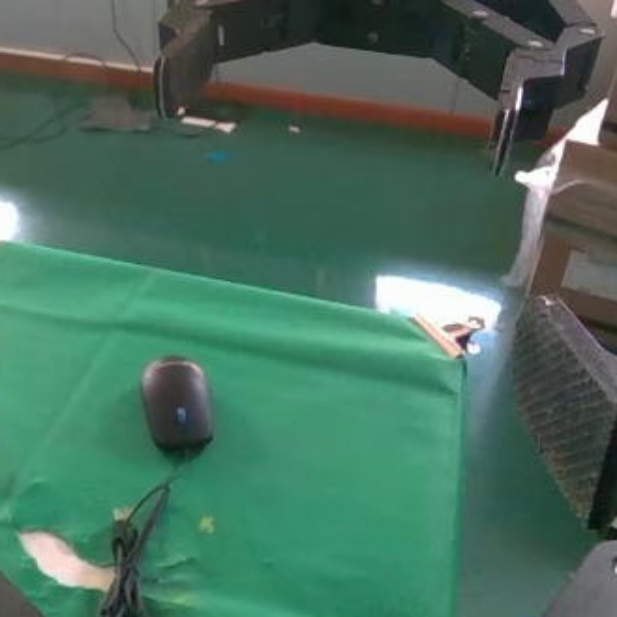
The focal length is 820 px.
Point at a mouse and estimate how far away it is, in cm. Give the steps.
Location: (175, 391)
Edges: (172, 356), (182, 449)
Size in the image = √((182 - 172)² + (449 - 356)²) = 94 px
Real size ≈ 7.7 cm
Distance = focal length · real size / size in the image = 820 · 7.7 / 94 = 67.2 cm
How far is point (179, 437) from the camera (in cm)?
66.4
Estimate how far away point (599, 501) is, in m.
0.125
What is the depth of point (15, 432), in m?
0.681
